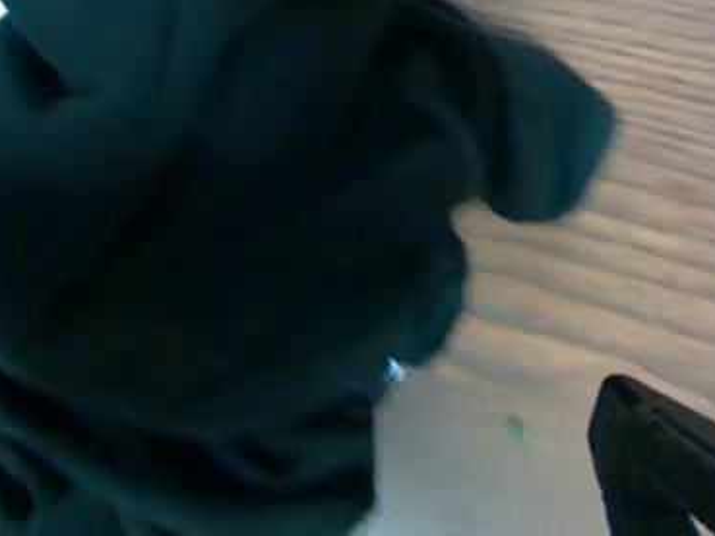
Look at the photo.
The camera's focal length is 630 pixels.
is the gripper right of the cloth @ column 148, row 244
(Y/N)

Y

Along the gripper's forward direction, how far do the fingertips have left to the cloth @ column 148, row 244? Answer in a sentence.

I'd say 66 millimetres.

